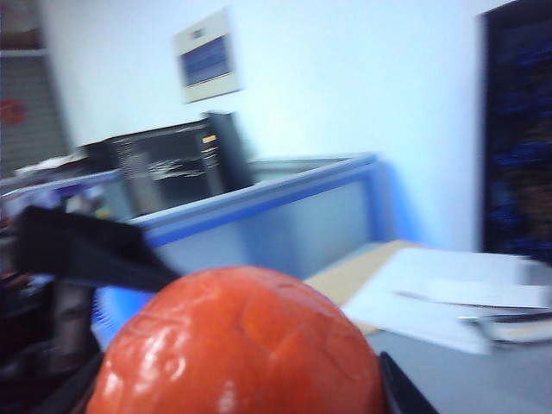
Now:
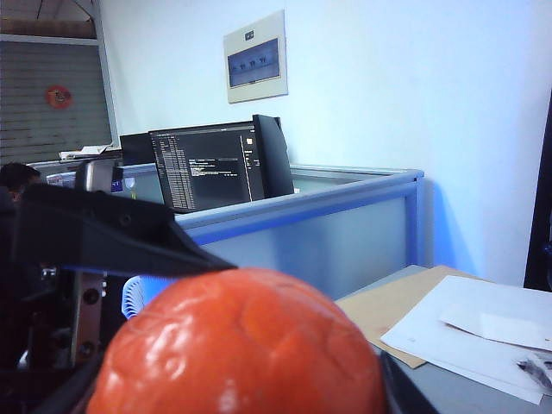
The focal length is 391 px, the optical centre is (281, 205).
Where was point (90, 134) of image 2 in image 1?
[45, 148]
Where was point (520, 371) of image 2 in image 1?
[469, 327]
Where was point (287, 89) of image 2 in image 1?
[240, 85]
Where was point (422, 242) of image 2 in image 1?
[383, 221]
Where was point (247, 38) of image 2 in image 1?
[195, 37]
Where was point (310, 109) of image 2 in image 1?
[265, 102]
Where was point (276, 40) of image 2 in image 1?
[223, 37]
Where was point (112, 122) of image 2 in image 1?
[66, 132]
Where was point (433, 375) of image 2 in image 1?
[390, 342]
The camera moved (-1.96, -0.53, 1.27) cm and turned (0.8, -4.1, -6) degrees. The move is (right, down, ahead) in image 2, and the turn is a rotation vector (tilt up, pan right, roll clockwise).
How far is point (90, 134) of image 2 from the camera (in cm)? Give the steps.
In image 1: (45, 148)
Lens distortion: small
With the camera's turn undone = (45, 148) rotated by (-0.8, 4.1, 6) degrees = (89, 134)
Parallax in x = 89 - 90 = -1 px, too small to triangulate
Depth by eye ≈ 287.6 cm
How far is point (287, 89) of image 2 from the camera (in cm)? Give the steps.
In image 1: (240, 85)
Lens distortion: small
With the camera's turn undone = (240, 85) rotated by (-0.8, 4.1, 6) degrees = (281, 89)
Parallax in x = 281 - 287 = -6 px, too small to triangulate
Depth by eye ≈ 125.8 cm
